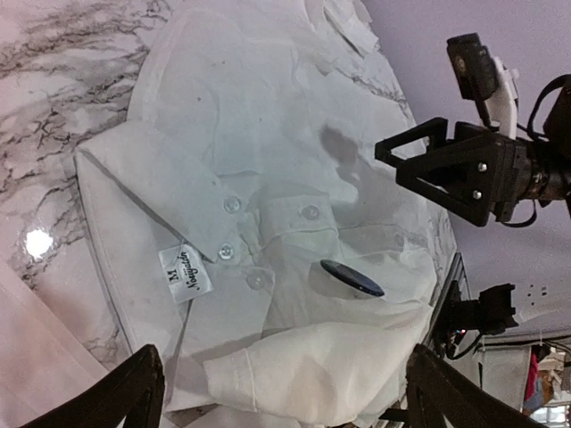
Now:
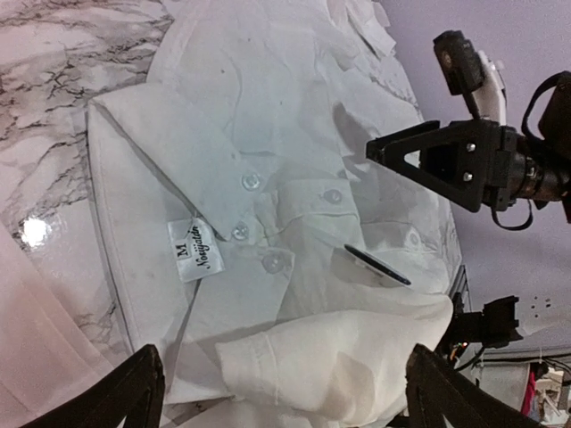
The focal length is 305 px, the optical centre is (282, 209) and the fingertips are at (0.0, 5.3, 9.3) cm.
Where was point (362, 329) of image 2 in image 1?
[335, 341]
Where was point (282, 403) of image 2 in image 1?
[260, 410]
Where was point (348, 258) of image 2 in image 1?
[324, 274]
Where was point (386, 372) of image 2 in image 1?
[357, 380]
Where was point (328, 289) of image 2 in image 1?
[307, 302]
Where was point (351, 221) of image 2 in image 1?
[329, 235]
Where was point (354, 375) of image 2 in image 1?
[326, 384]
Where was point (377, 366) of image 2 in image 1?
[348, 374]
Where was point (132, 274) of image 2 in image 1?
[130, 301]
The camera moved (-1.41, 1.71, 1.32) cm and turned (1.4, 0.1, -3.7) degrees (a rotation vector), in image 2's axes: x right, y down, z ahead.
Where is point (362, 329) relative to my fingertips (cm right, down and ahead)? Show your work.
Match in image 1: (335, 341)
Lens distortion: too large to triangulate
Depth by eye ~ 12.6 cm
Right of the camera ~ 3.6 cm
Down from the camera ~ 5.3 cm
From the fingertips = (right, down, depth) - fingertips = (3.6, 5.3, 12.6) - (0.0, 5.3, 9.3) = (3.6, 0.0, 3.3) cm
Between the fingers? no
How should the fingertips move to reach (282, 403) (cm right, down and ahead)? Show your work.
Match in image 1: (260, 410)
Lens distortion: too large to triangulate
Depth by eye ~ 8.7 cm
Right of the camera ~ 0.0 cm
Down from the camera ~ 6.4 cm
From the fingertips = (right, down, depth) - fingertips = (0.0, 6.4, 8.7) - (0.0, 5.3, 9.3) = (0.0, 1.1, -0.6) cm
Between the fingers? yes
